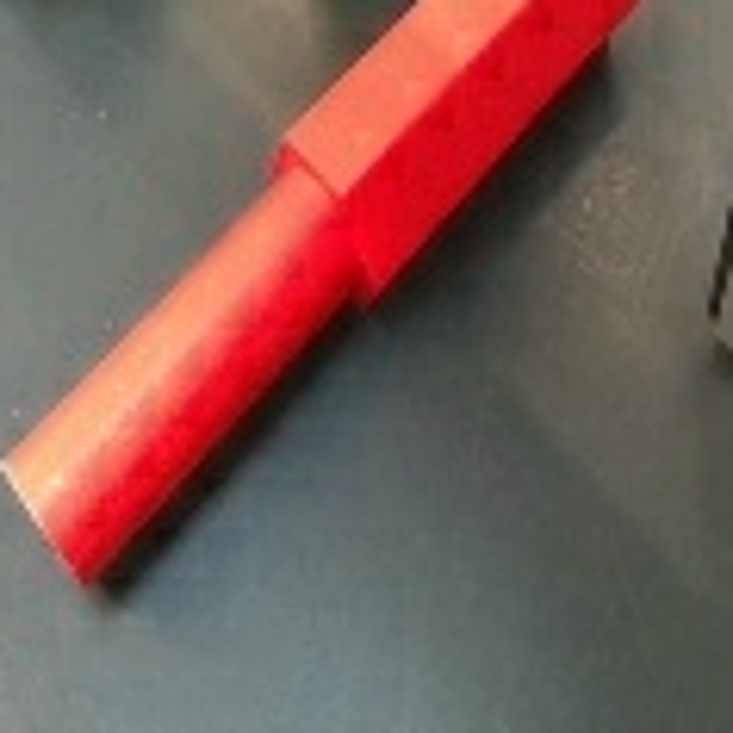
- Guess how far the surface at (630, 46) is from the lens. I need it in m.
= 0.152
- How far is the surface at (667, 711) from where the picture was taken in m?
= 0.111
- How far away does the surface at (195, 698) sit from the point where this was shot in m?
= 0.121
